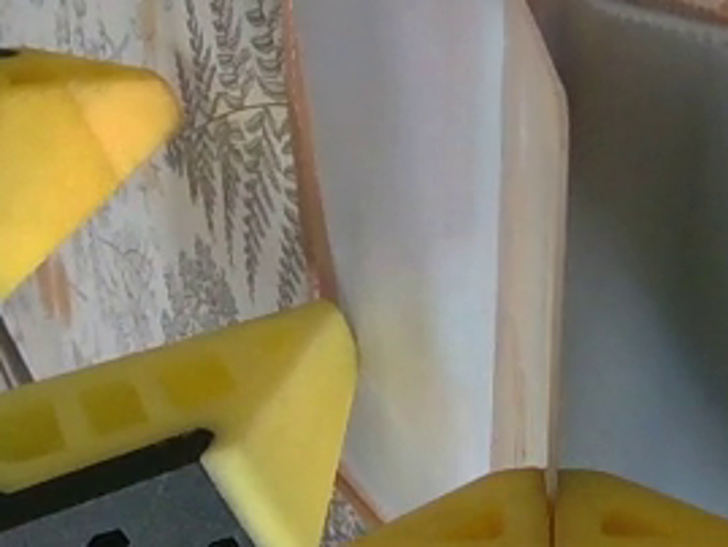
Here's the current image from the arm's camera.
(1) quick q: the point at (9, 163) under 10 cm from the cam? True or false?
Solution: false
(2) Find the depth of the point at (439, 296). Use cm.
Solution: approx. 15.5 cm
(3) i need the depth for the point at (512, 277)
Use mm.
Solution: approx. 133 mm
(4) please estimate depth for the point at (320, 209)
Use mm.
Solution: approx. 189 mm
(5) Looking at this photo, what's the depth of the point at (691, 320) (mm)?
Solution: approx. 104 mm
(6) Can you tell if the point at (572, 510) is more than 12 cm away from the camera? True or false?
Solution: false
